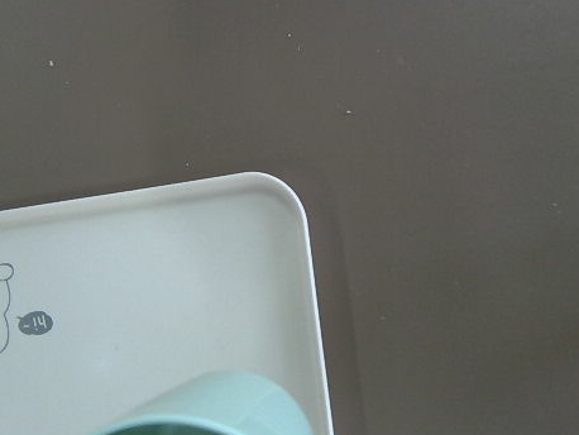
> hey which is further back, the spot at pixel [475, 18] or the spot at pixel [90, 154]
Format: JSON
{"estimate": "spot at pixel [90, 154]"}
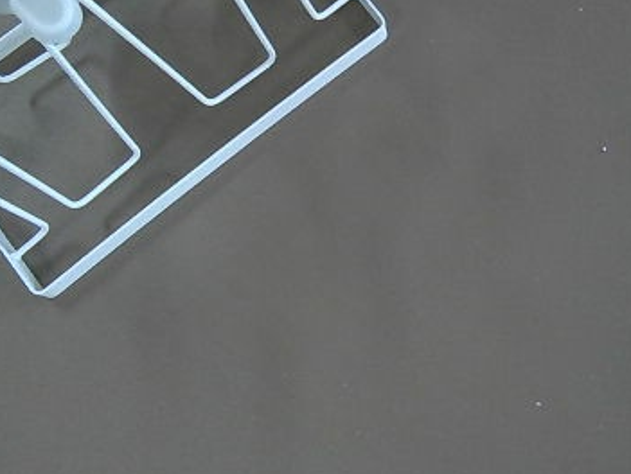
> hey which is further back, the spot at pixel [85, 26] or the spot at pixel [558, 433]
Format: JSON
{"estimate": "spot at pixel [85, 26]"}
